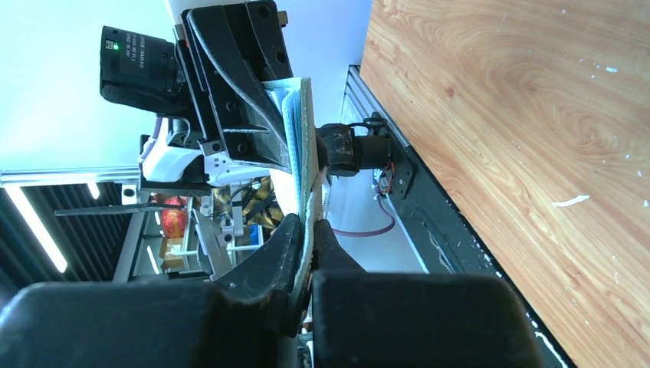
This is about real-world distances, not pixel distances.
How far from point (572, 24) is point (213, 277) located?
818 millimetres

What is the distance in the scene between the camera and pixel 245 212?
3.421ft

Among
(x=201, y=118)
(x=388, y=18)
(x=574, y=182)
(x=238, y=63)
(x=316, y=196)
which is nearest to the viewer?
(x=316, y=196)

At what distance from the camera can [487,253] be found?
0.38 metres

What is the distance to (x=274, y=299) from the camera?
2.41 inches

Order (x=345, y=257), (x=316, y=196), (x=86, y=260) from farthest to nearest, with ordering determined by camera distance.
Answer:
(x=86, y=260) → (x=316, y=196) → (x=345, y=257)

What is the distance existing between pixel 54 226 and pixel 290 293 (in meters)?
4.05

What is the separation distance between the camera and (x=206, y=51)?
0.20m

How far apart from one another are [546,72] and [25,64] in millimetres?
890

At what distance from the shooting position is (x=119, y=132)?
797 millimetres

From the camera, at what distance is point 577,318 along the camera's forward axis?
0.28 meters

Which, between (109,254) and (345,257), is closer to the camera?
(345,257)

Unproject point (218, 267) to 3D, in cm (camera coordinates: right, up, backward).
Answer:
(-27.7, -22.7, -87.5)

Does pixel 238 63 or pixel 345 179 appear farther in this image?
pixel 345 179

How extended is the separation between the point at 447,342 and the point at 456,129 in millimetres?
435

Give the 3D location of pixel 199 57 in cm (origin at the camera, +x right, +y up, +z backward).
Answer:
(-7.8, 7.9, -20.8)

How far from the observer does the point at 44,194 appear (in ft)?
9.90

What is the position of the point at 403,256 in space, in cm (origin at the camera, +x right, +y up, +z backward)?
(14.5, -13.2, -58.4)

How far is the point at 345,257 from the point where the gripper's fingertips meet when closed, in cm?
5.5

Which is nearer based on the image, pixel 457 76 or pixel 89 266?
pixel 457 76

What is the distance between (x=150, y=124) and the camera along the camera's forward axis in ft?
2.62

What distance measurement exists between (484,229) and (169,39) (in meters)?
0.69

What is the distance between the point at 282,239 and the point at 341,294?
0.08 m

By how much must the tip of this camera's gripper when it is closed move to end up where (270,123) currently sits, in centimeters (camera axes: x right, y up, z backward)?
(-2.3, 5.2, -3.8)

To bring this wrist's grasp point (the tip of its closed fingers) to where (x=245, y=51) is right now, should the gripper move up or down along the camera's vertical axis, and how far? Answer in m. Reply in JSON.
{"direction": "up", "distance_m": 0.103}

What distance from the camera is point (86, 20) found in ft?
2.06

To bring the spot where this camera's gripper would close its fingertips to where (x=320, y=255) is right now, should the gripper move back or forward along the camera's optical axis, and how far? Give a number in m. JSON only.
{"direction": "back", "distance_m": 0.052}
